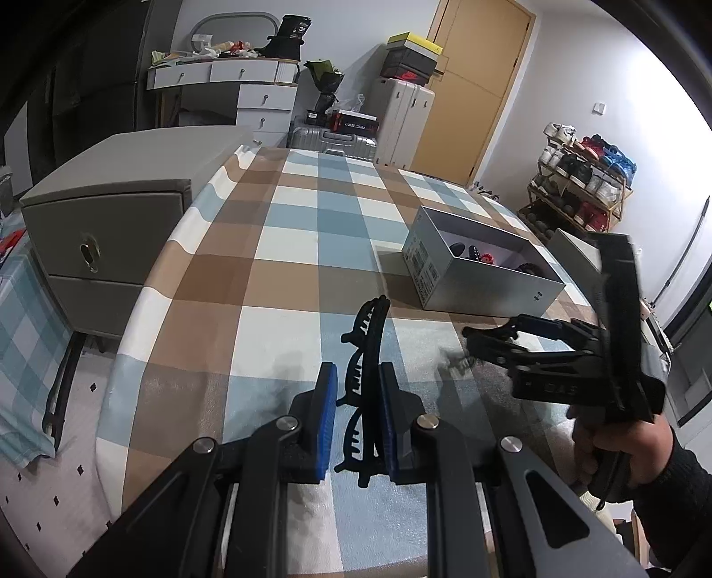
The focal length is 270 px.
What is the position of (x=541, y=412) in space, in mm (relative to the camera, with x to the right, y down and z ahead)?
(174, 102, 200)

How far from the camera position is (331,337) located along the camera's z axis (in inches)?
8.21

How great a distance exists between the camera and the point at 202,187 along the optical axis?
0.938 ft

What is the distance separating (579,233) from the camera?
1.226 meters

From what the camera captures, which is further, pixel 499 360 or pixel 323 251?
pixel 323 251

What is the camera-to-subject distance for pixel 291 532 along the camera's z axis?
0.106 m

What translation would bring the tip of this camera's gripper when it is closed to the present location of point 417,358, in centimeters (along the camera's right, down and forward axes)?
(4.9, 0.9, 8.3)

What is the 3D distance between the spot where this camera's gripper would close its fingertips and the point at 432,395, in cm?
9.0

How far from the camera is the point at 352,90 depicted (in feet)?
5.210

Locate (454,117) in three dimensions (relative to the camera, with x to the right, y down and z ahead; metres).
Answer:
(0.837, -1.608, 1.845)

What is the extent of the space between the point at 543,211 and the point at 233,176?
75.03 inches

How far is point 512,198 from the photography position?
193.1 centimetres

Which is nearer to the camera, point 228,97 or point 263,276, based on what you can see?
point 263,276

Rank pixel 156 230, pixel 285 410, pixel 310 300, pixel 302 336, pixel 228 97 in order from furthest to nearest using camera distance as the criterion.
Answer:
pixel 228 97 > pixel 156 230 > pixel 310 300 > pixel 302 336 > pixel 285 410

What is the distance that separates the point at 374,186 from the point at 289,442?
470 millimetres

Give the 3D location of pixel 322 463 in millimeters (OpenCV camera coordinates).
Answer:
(-10, 45, 67)

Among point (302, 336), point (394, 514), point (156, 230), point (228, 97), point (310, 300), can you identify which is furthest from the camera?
point (228, 97)

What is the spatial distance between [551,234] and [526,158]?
88.4cm

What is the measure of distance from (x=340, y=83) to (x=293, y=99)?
43.7 cm

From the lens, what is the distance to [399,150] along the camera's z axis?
5.116 ft

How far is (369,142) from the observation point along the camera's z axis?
130.5 centimetres

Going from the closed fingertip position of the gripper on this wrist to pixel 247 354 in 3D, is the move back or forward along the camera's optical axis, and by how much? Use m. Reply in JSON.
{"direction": "forward", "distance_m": 0.048}

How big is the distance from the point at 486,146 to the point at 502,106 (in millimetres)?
459

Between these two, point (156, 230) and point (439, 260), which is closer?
point (439, 260)

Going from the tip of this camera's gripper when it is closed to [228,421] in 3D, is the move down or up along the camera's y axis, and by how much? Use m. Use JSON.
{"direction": "down", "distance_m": 0.036}

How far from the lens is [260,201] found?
334mm

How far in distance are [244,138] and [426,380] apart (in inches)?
21.17
